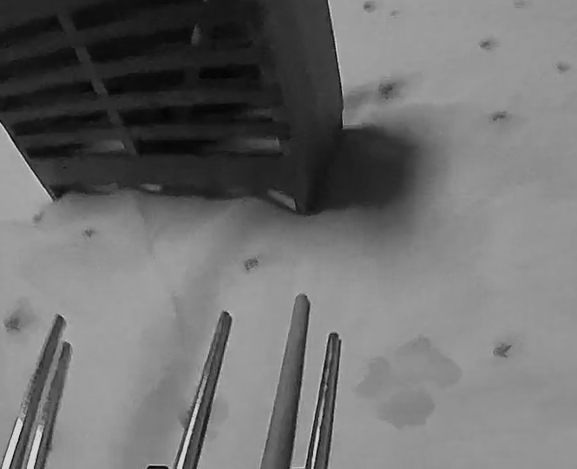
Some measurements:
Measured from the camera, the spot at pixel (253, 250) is 200 millimeters away.
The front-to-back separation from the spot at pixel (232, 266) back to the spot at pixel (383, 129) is 43 millimeters.
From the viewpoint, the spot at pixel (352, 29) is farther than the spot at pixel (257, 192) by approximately 106 millimeters.
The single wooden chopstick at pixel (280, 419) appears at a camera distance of 149 millimeters.
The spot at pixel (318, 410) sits 149 millimeters from the camera.
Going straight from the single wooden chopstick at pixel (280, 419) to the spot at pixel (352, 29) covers 258 millimeters.
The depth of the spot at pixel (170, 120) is 204 millimeters.
